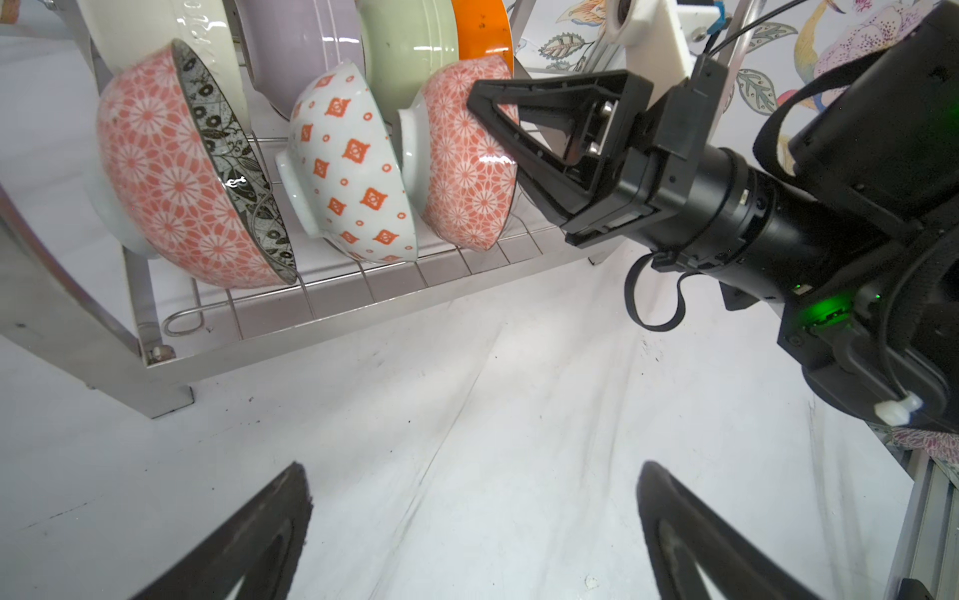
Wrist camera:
Prompt: Which way should the gripper drift, right or left, to bump into the dish rack located at <75, 340>?
Response: left

Prompt: If only the right half of the picture were kept, would the part of the dish rack located at <75, 340> be cropped out?
Response: yes

